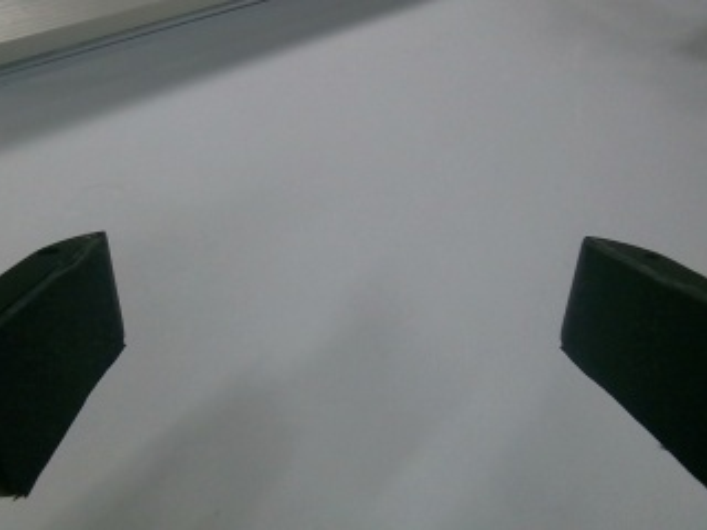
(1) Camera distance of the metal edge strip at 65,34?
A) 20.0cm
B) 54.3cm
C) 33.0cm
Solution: A
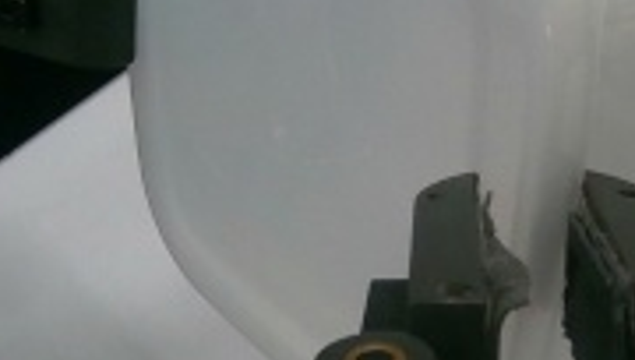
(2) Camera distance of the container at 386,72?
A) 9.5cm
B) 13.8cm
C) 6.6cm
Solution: B
